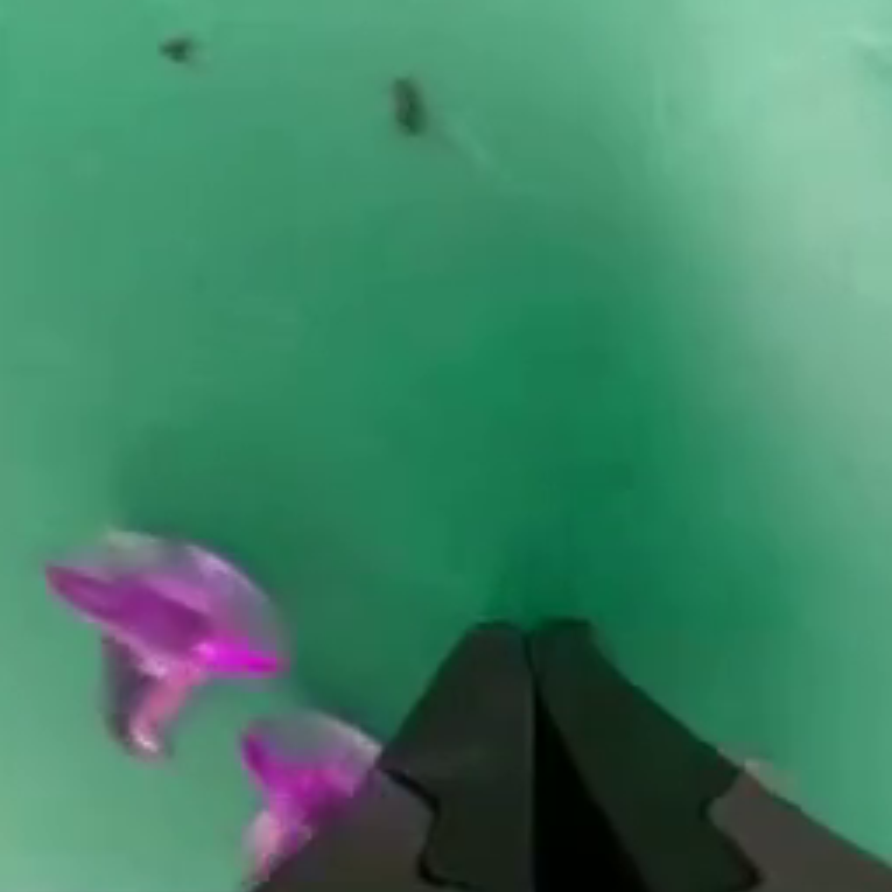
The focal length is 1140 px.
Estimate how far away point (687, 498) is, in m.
0.10
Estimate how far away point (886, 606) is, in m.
0.10
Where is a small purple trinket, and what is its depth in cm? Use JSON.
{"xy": [180, 613], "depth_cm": 11.2}
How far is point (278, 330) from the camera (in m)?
0.10
